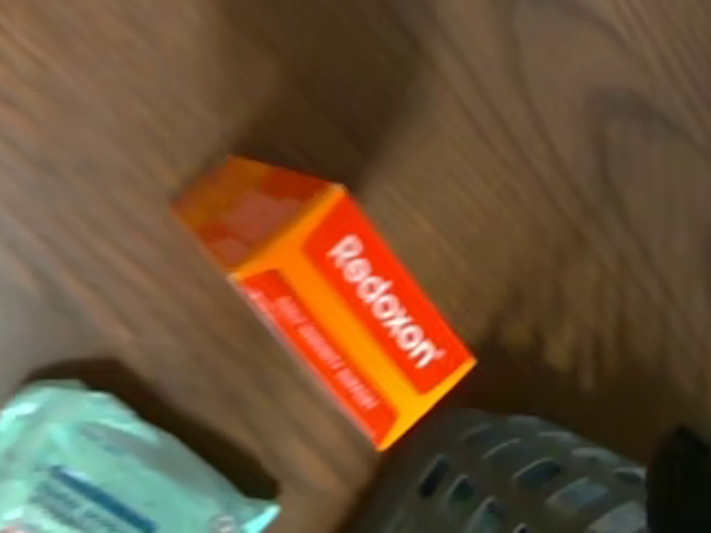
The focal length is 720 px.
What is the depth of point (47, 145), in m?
0.298
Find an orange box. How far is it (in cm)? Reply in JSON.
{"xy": [279, 224], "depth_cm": 19.0}
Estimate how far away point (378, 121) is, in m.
0.343
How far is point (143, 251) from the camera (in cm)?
31.5
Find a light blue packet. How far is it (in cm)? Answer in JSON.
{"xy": [88, 490], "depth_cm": 28.7}
